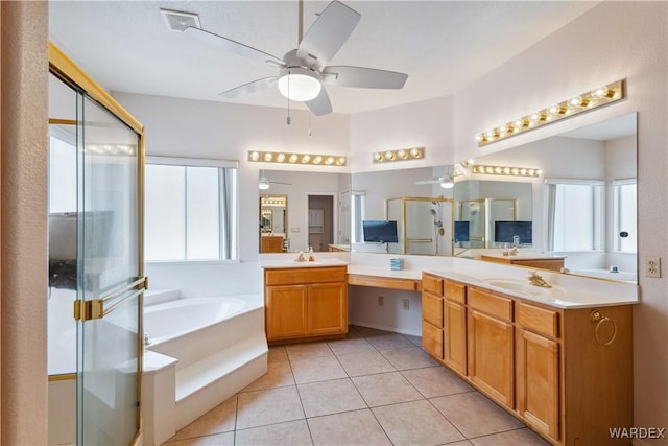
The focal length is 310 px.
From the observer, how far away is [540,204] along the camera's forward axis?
2.67 meters

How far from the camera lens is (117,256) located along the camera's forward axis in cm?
165

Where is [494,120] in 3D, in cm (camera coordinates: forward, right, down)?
(307, 158, -101)

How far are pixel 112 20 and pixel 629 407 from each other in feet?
14.3

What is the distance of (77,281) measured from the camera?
4.44 feet

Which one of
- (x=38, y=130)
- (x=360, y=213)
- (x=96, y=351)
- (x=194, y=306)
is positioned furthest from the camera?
(x=360, y=213)

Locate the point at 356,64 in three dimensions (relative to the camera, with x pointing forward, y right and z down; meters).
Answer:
(2.91, 0.21, -1.48)

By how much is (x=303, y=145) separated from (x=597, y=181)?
10.1 ft

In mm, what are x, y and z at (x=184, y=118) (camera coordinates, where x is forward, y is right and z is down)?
(3742, -1801, -1255)

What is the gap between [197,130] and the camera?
12.4ft

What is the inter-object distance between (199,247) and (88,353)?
2593 millimetres

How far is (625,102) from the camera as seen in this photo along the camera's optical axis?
199cm

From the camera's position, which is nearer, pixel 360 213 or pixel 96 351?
pixel 96 351

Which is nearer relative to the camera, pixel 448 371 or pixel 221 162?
pixel 448 371

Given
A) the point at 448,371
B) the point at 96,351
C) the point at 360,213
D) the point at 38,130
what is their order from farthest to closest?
the point at 360,213 → the point at 448,371 → the point at 96,351 → the point at 38,130

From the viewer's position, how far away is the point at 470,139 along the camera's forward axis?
340 cm

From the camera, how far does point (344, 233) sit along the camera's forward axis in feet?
13.7

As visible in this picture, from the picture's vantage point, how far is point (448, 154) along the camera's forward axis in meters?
3.69

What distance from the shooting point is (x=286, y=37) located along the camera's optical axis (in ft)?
8.27

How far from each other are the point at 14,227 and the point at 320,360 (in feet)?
9.55

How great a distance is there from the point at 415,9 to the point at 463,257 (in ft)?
7.93

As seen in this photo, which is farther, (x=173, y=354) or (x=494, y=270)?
(x=494, y=270)

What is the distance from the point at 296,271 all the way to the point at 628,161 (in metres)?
2.93
